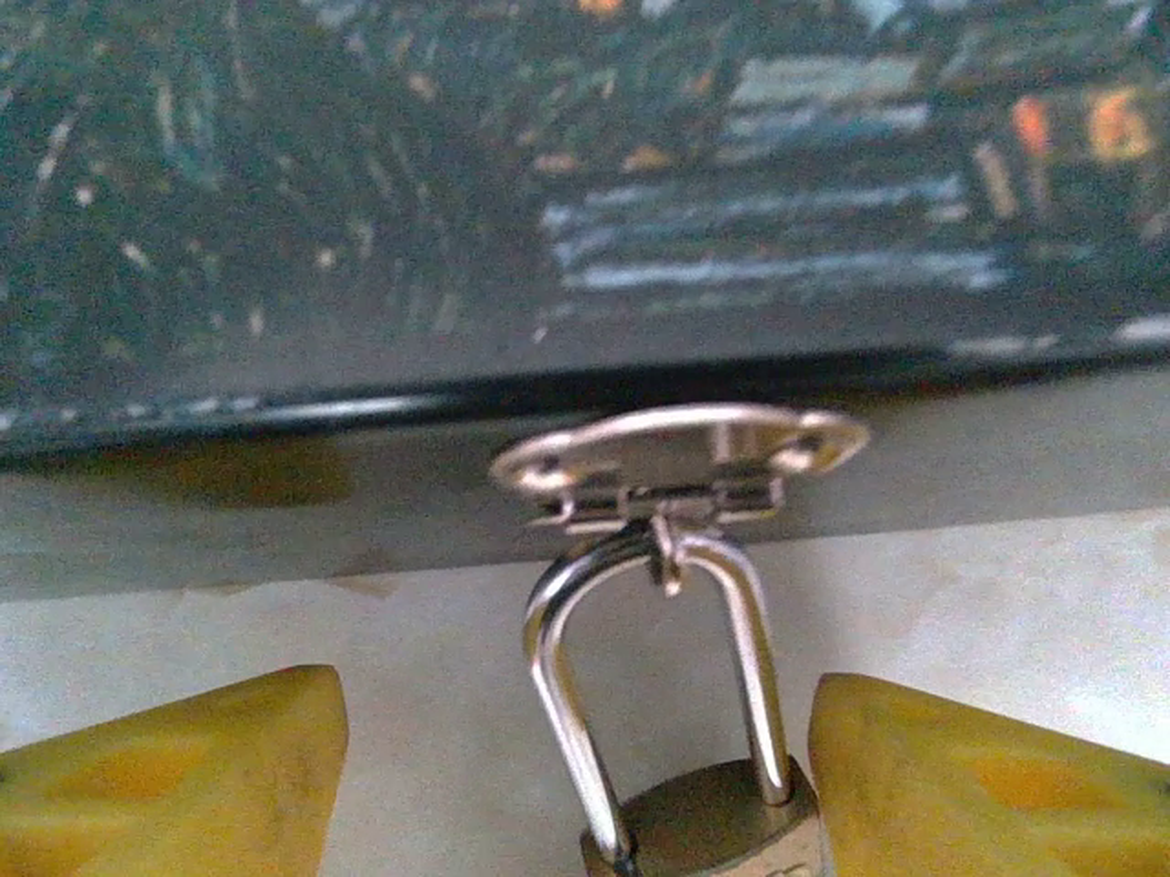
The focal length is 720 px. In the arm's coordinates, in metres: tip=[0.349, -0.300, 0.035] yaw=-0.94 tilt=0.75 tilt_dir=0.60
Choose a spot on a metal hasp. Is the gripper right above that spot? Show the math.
Metal hasp: at (660, 475)
Where the gripper would land: (579, 706)
Offset right in the picture ≈ 0.004 m
Offset up in the picture ≈ 0.018 m
Picture right, in the arm's axes = (cos(yaw), sin(yaw)) = (cos(-0.94), sin(-0.94)) = (0.590, -0.808)
Picture up, in the arm's axes = (-sin(yaw), cos(yaw)) = (0.808, 0.590)
Move = offset right × picture right + offset up × picture up = 0.004 × (0.590, -0.808) + 0.018 × (0.808, 0.590) = (0.017, 0.007) m
Goal = tip + move = (0.349, -0.300) + (0.017, 0.007) = (0.366, -0.293) m
Length of the move = √(0.017² + 0.007²) = 0.018 m
Lined up (within 0.02 m)? 0.018 < 0.02, so yes
